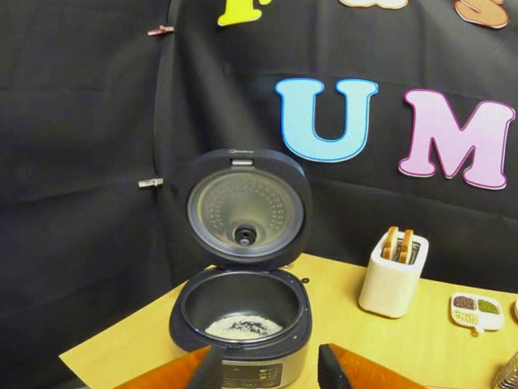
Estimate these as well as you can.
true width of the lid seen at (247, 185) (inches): 8.3
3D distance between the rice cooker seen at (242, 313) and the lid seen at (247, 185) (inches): 11.2
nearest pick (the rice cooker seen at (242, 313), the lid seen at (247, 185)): lid
